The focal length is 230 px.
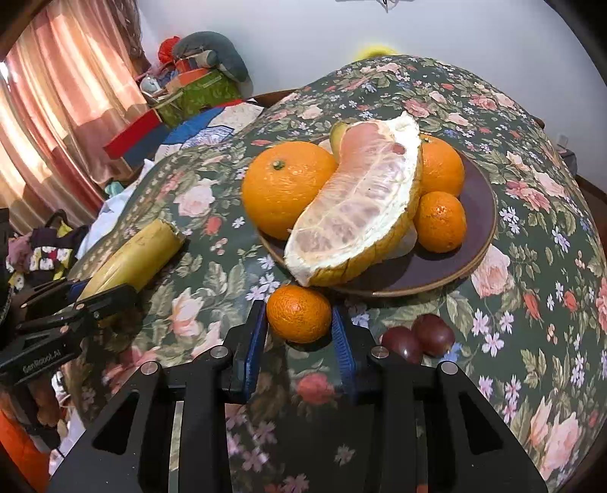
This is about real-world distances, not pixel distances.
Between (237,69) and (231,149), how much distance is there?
141.6 centimetres

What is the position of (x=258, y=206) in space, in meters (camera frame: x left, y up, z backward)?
(0.023, 0.026, -0.136)

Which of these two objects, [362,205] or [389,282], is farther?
[389,282]

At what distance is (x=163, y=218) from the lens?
8.37 inches

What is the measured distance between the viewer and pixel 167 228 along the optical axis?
0.570 ft

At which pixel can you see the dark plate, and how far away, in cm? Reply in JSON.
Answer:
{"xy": [482, 212], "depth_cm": 12.6}

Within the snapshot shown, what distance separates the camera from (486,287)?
10.9 cm

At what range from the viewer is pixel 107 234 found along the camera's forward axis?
30.4 centimetres

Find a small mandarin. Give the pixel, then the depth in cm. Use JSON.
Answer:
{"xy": [299, 313], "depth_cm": 10.4}

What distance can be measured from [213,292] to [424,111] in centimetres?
36.9

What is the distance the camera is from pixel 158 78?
3.759 ft

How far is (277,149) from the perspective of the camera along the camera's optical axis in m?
0.139

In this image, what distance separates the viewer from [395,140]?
0.109 metres

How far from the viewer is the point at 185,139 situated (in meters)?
0.775

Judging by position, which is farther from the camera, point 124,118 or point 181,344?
point 124,118

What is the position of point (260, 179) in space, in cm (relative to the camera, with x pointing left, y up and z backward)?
(2.1, 4.3, -13.2)

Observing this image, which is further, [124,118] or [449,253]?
[124,118]

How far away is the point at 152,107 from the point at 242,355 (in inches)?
72.82

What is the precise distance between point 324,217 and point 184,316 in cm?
12.0
